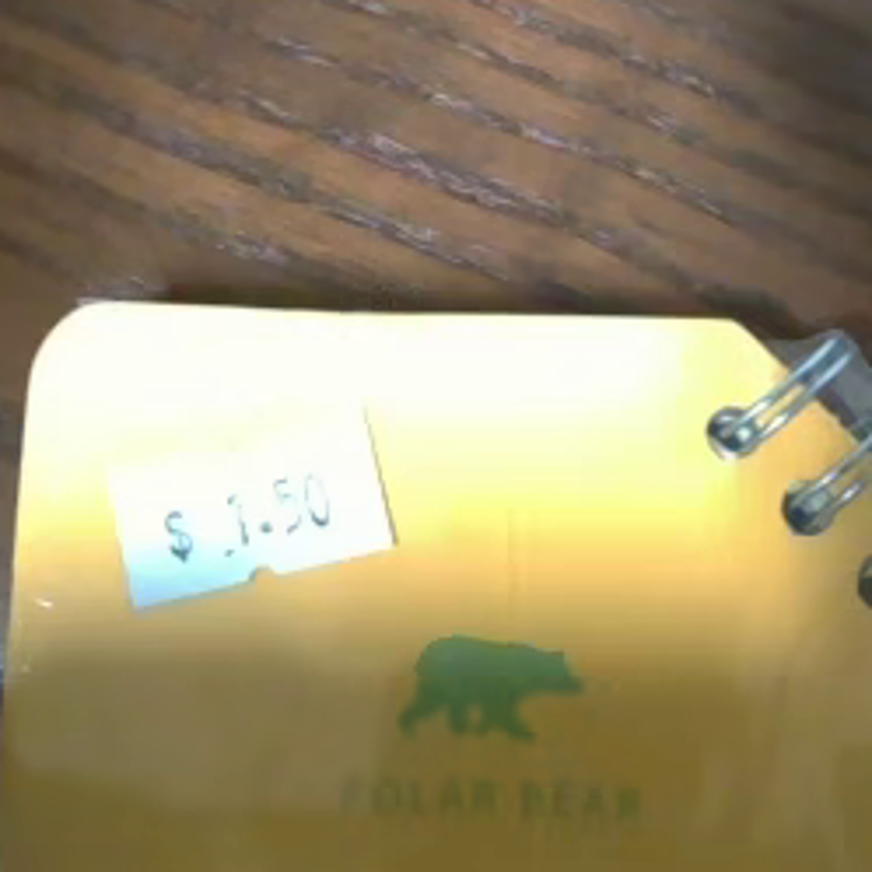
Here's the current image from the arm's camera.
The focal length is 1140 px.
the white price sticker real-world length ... 2.2 cm
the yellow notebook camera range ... 9.2 cm
